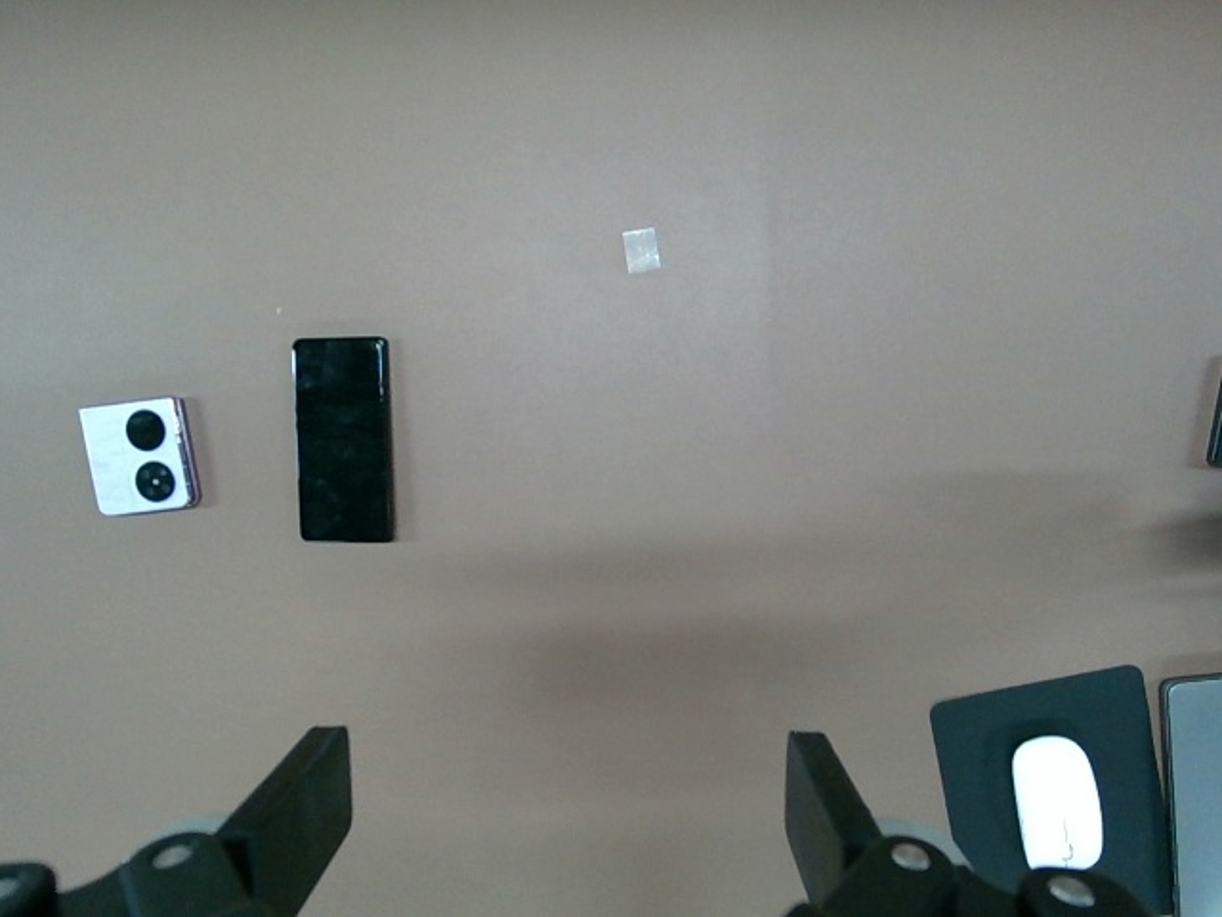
10 centimetres of clearance, enough for the slim black phone at column 340, row 373?

Yes.

How far apart, point to point, are the white mouse at column 1054, row 774 and the slim black phone at column 340, row 373?

Roughly 61.4 centimetres.

how long is the thing, the slim black phone at column 340, row 373

around 15.4 centimetres

